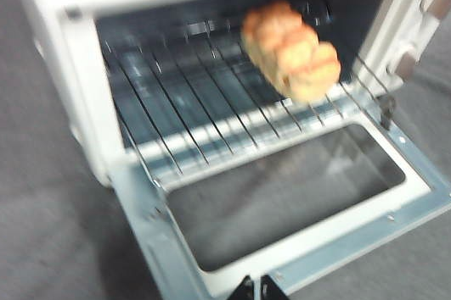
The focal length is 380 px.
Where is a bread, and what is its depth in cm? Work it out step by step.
Location: (293, 51)
Opposite edges: (248, 13), (328, 91)
Size in pixels = √((328 - 248)² + (91 - 13)²) = 112 px
True size ≈ 10.4 cm
Distance from the camera = focal length · true size / size in pixels = 380 · 10.4 / 112 = 35.3 cm
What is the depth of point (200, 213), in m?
0.369
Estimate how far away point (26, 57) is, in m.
0.435
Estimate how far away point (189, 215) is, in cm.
36.6
